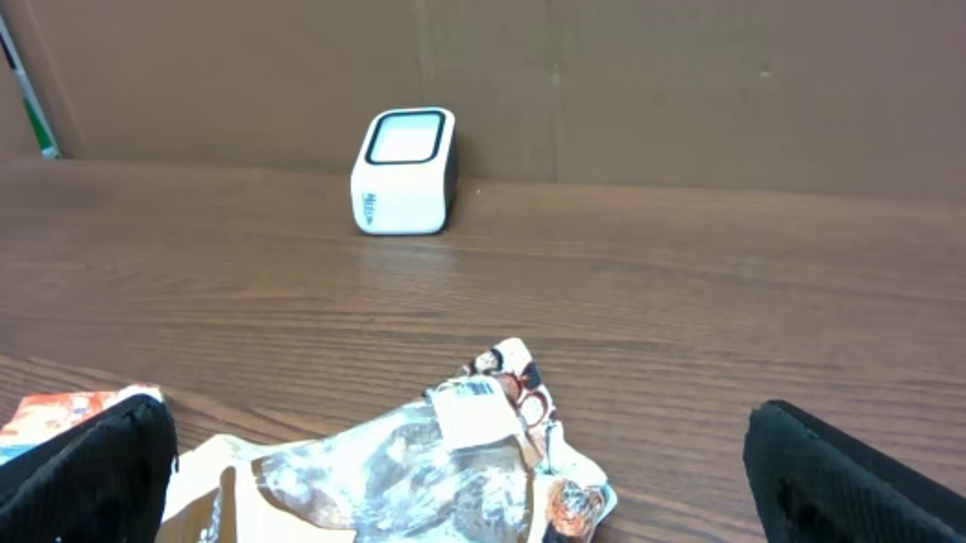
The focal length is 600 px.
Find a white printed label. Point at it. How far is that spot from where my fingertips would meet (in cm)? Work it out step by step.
Where the fingertips would meet: at (462, 428), depth ≈ 9.5 cm
White printed label: at (475, 412), depth ≈ 30.9 cm
Ahead = object depth - fingertip depth = 30.9 - 9.5 = 21.4 cm
Right of the fingertips ≈ 0.6 cm
Down from the fingertips ≈ 7.1 cm
Distance = sqrt(ahead^2 + right^2 + down^2) = sqrt(21.4^2 + 0.6^2 + 7.1^2) = 22.6 cm
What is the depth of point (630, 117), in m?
0.594
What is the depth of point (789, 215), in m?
0.525
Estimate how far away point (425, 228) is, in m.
0.558
